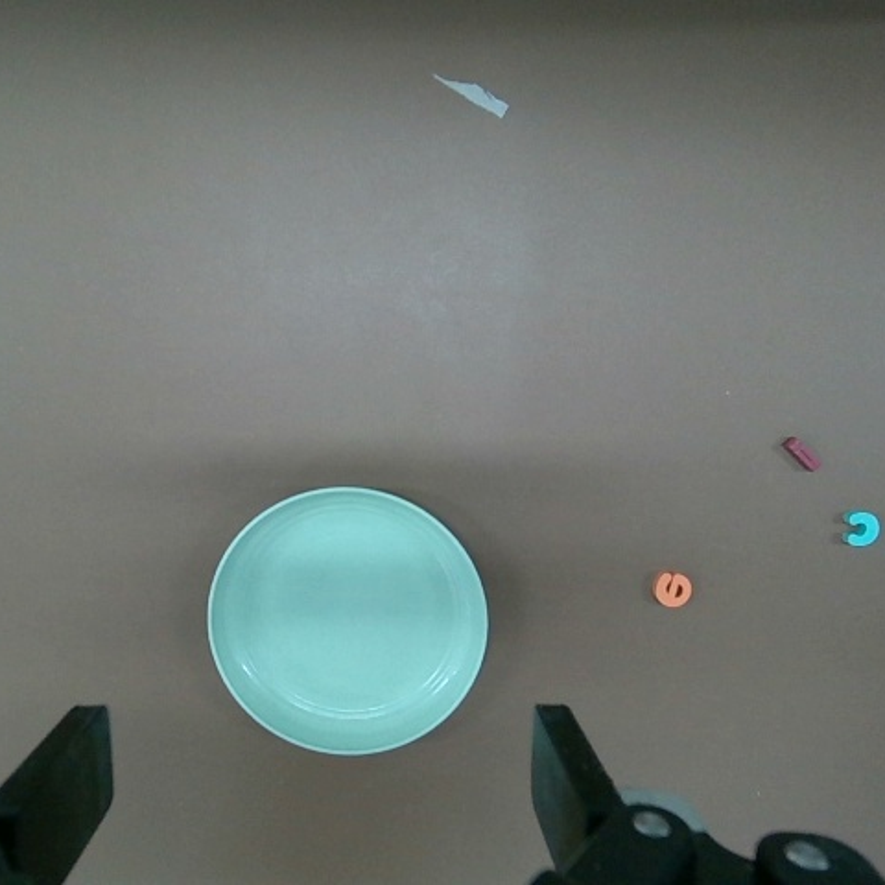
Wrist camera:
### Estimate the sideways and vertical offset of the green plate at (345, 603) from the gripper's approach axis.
7 mm left, 81 mm down

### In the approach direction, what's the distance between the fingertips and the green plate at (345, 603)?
351 mm

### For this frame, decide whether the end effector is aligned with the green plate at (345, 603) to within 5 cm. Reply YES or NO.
NO

